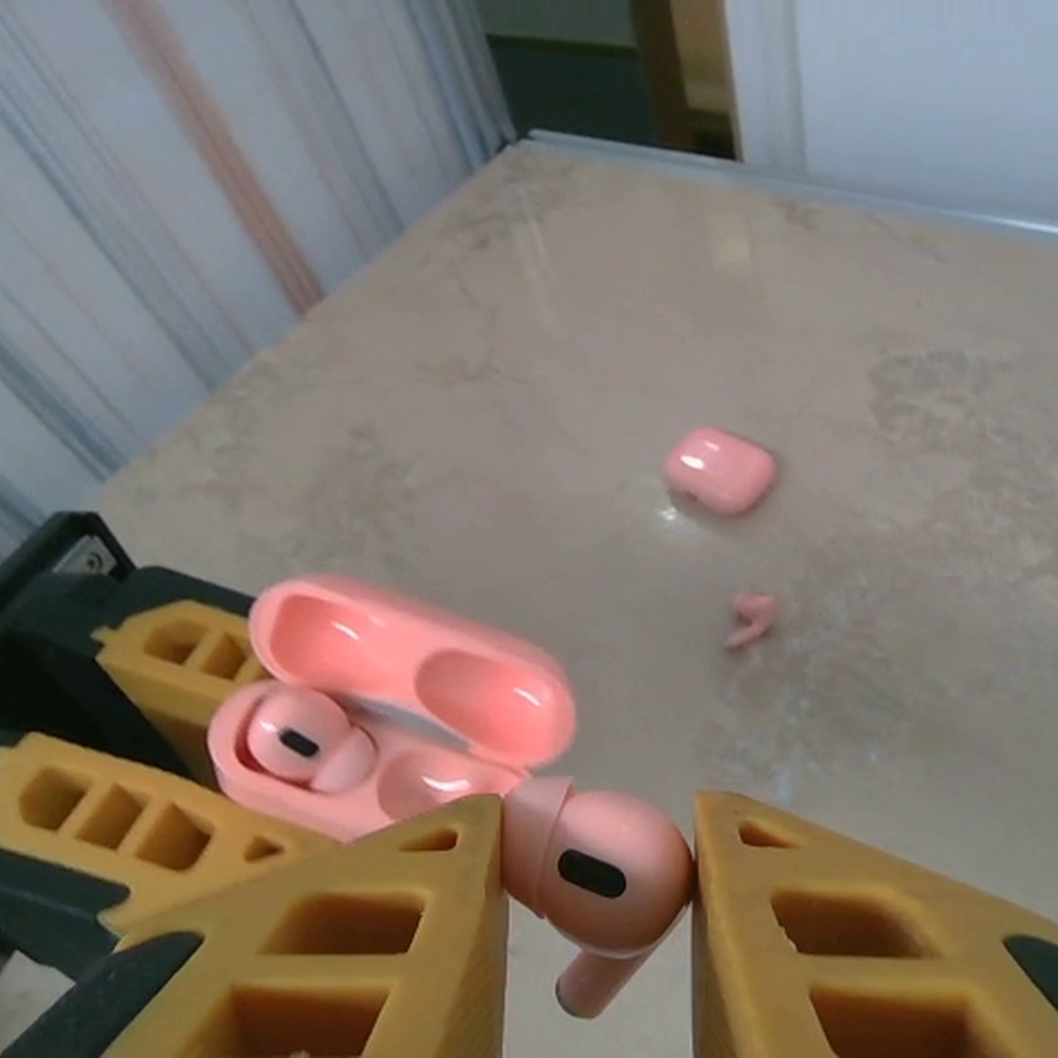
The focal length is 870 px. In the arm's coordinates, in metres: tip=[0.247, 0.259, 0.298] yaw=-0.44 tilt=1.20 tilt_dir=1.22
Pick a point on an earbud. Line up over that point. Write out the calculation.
Earbud: at (598, 860)
Spot straight below the gripper: (602, 836)
Gap right in the picture ≈ 0.002 m
Gap up in the picture ≈ -0.006 m
Picture right, in the arm's axes = (cos(yaw), sin(yaw)) = (cos(-0.44), sin(-0.44)) = (0.905, -0.426)
Picture up, in the arm's axes = (-sin(yaw), cos(yaw)) = (0.426, 0.905)
Move = gap right × picture right + gap up × picture up = 0.002 × (0.905, -0.426) + (-0.006) × (0.426, 0.905) = (-0.001, -0.006) m
Goal = tip + move = (0.247, 0.259) + (-0.001, -0.006) = (0.246, 0.253) m
Length of the move = √((-0.001)² + (-0.006)²) = 0.006 m
Lined up before the move (within 0.02 m)? 0.006 < 0.02, so yes
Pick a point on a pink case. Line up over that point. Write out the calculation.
Pink case: at (340, 638)
Spot straight below the gripper: (602, 836)
Gap right in the picture ≈ -0.055 m
Gap up in the picture ≈ 0.051 m
Picture right, in the arm's axes = (cos(yaw), sin(yaw)) = (cos(-0.44), sin(-0.44)) = (0.905, -0.426)
Picture up, in the arm's axes = (-sin(yaw), cos(yaw)) = (0.426, 0.905)
Move = gap right × picture right + gap up × picture up = -0.055 × (0.905, -0.426) + 0.051 × (0.426, 0.905) = (-0.028, 0.070) m
Goal = tip + move = (0.247, 0.259) + (-0.028, 0.070) = (0.219, 0.329) m
Length of the move = √((-0.028)² + 0.070²) = 0.075 m
Lined up before the move (within 0.02 m)? 0.075 ≥ 0.02, so no
